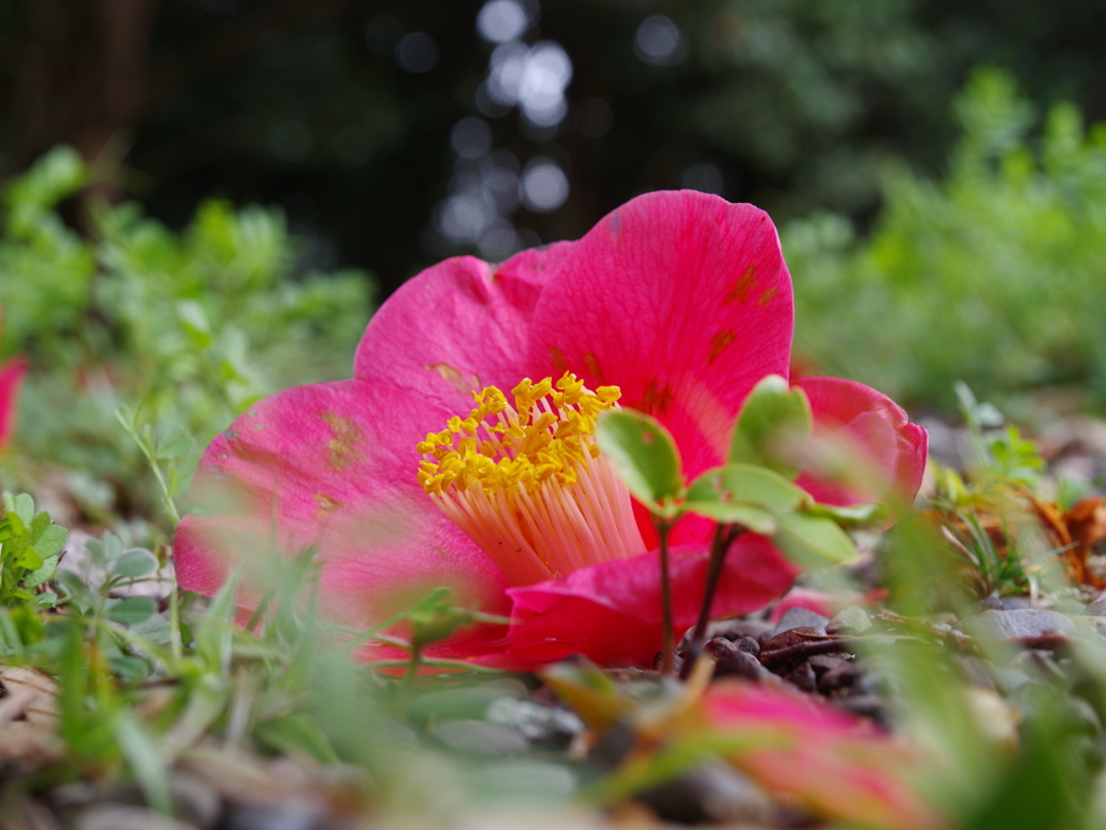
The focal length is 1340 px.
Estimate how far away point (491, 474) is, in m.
0.145
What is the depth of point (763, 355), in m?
0.142
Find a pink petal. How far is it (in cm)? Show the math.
Pixel: (332, 503)
Edges: (203, 461), (502, 575)
Size in the image = sqrt((502 - 203)^2 + (575 - 461)^2) = 320 px
Physical size ≈ 3.6 cm
Distance = focal length * physical size / size in the image = 1340 * 3.6 / 320 = 15.1 cm
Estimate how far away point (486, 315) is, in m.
0.163
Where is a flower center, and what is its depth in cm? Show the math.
Pixel: (531, 479)
Edges: (455, 417), (626, 557)
Size in the image = sqrt((626 - 455)^2 + (557 - 417)^2) = 221 px
Physical size ≈ 2.4 cm
Distance = focal length * physical size / size in the image = 1340 * 2.4 / 221 = 14.6 cm
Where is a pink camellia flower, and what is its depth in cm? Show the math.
Pixel: (536, 441)
Edges: (175, 565), (873, 391)
Size in the image = sqrt((873 - 175)^2 + (565 - 391)^2) = 719 px
Physical size ≈ 8.0 cm
Distance = focal length * physical size / size in the image = 1340 * 8.0 / 719 = 14.9 cm
